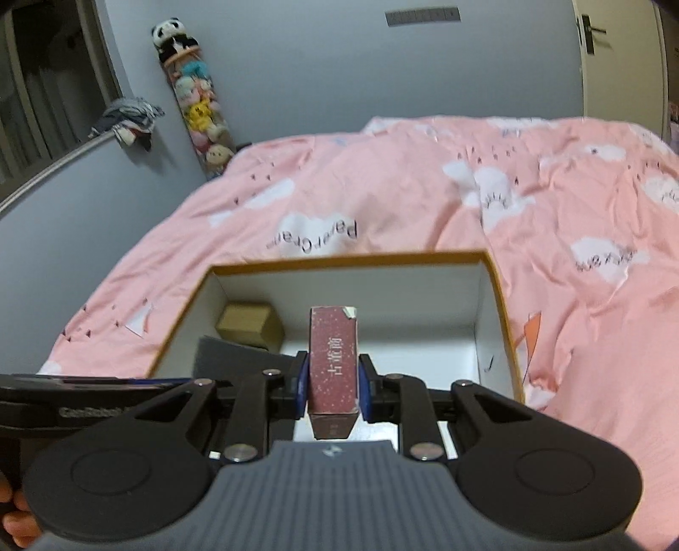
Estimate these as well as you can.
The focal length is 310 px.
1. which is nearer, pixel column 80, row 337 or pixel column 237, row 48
pixel column 80, row 337
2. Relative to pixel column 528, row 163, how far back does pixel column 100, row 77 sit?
0.71 meters
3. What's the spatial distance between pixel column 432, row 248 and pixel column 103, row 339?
0.48 meters
